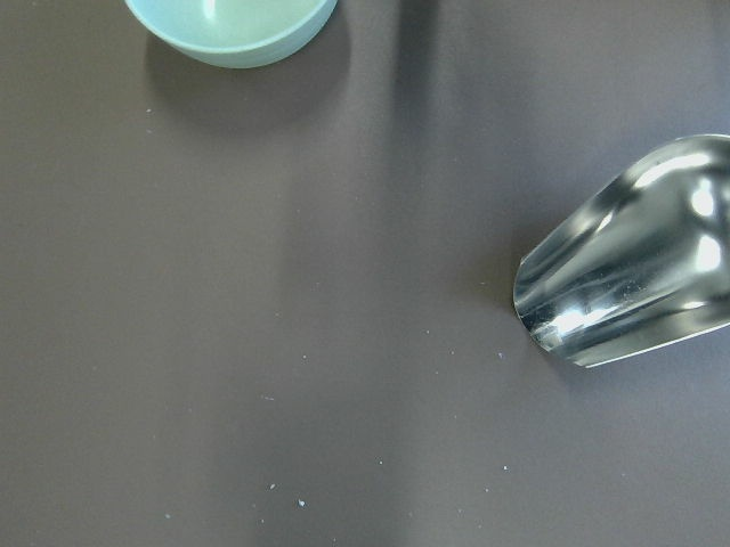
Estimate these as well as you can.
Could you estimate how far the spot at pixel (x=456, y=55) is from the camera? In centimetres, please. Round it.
Its depth is about 33cm.

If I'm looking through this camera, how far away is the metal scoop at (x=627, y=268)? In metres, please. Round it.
I'd say 0.29m.

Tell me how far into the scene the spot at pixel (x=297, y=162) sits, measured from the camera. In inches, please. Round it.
It's 13in away.

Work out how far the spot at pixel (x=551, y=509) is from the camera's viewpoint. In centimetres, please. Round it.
The depth is 29cm.

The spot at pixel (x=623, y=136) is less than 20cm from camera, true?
no

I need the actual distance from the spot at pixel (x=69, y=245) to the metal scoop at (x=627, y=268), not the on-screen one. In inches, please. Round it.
My estimate is 13in.

